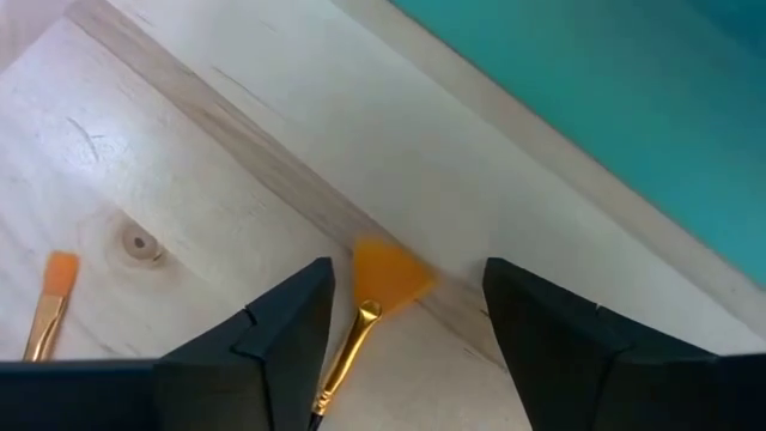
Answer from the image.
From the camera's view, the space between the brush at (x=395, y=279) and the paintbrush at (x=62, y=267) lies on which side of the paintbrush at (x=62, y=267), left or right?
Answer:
right
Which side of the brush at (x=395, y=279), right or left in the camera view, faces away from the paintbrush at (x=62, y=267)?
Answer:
right
